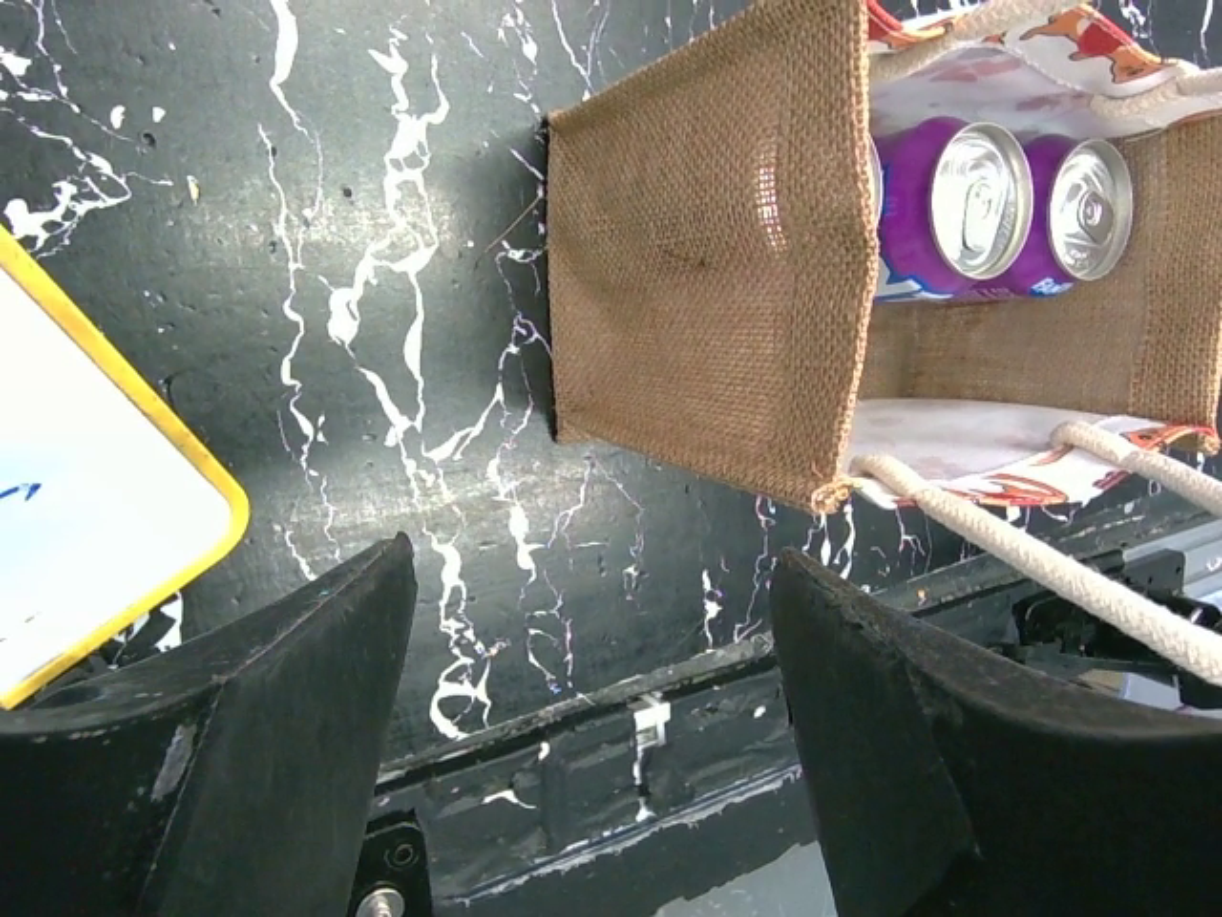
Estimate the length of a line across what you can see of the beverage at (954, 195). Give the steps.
True span ≈ 6.1 cm
Edge pixels: (953, 296), (955, 120)
Apparent span = sqrt((955 - 953)^2 + (296 - 120)^2) = 176 px
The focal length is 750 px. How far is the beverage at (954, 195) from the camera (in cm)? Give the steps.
Depth = focal length * true span / apparent span = 750 * 6.1 / 176 = 26.0 cm
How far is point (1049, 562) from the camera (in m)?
0.182
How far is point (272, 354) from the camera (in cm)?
27.0
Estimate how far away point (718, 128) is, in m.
0.219
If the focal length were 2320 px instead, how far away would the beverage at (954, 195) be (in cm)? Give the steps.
Depth = focal length * true span / apparent span = 2320 * 6.1 / 176 = 80.4 cm
